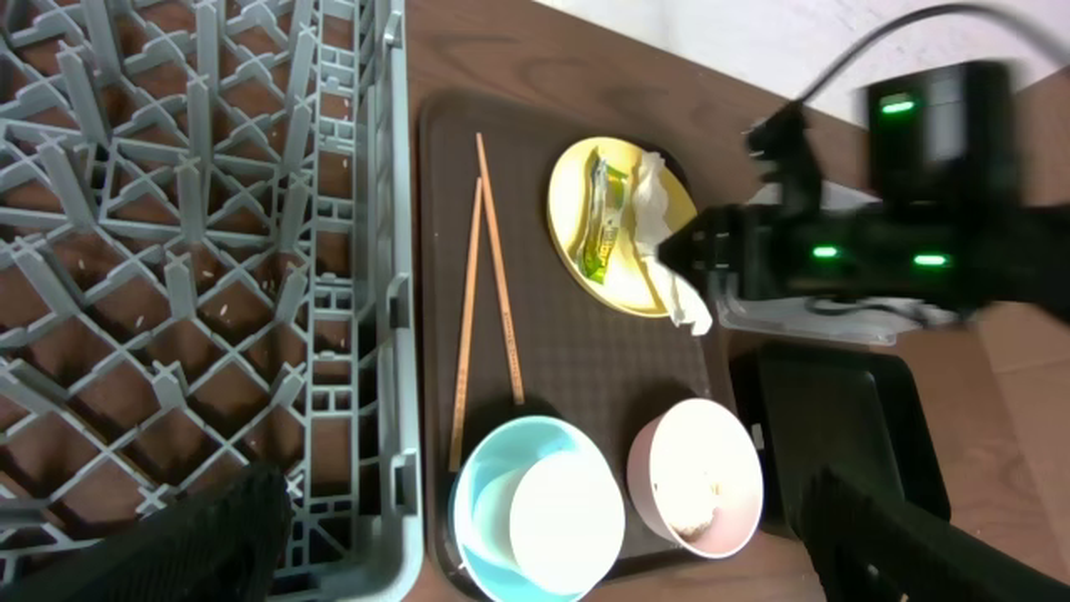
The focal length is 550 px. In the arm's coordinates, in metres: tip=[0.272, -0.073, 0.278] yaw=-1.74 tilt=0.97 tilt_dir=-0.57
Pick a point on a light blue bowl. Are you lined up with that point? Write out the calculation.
Light blue bowl: at (529, 437)
Spot straight below the gripper: (306, 520)
Gap right in the picture: about 0.128 m
Gap up in the picture: about 0.054 m
Picture right, in the arm's axes = (cos(yaw), sin(yaw)) = (cos(-1.74), sin(-1.74)) = (-0.168, -0.986)
Picture up, in the arm's axes = (-sin(yaw), cos(yaw)) = (0.986, -0.168)
Move = gap right * picture right + gap up * picture up = 0.128 * (-0.168, -0.986) + 0.054 * (0.986, -0.168) = (0.032, -0.135) m
Goal = tip + move = (0.272, -0.073) + (0.032, -0.135) = (0.304, -0.208) m
Distance to move = sqrt(0.032^2 + (-0.135)^2) = 0.139 m
Lined up (within 0.02 m)? 0.139 >= 0.02, so no
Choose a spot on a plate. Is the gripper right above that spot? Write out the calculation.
Plate: at (626, 293)
Spot straight below the gripper: (306, 520)
Gap right in the picture: about 0.246 m
Gap up in the picture: about 0.200 m
Picture right, in the arm's axes = (cos(yaw), sin(yaw)) = (cos(-1.74), sin(-1.74)) = (-0.168, -0.986)
Picture up, in the arm's axes = (-sin(yaw), cos(yaw)) = (0.986, -0.168)
Move = gap right * picture right + gap up * picture up = 0.246 * (-0.168, -0.986) + 0.200 * (0.986, -0.168) = (0.156, -0.276) m
Goal = tip + move = (0.272, -0.073) + (0.156, -0.276) = (0.428, -0.349) m
Distance to move = sqrt(0.156^2 + (-0.276)^2) = 0.317 m
Lined up (within 0.02 m)? 0.317 >= 0.02, so no
